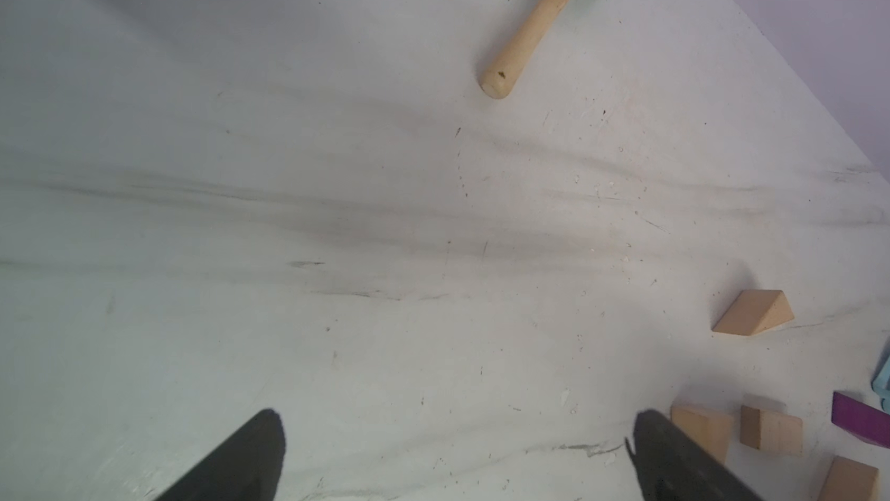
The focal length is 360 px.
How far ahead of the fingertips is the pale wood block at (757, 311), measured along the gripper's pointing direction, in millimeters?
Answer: 166 mm
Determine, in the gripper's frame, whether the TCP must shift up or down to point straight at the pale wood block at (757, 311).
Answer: Down
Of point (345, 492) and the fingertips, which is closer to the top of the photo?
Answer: The fingertips
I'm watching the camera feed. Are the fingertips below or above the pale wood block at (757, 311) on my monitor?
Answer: Below
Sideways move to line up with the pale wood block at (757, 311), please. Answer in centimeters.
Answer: Right by 23.9 cm
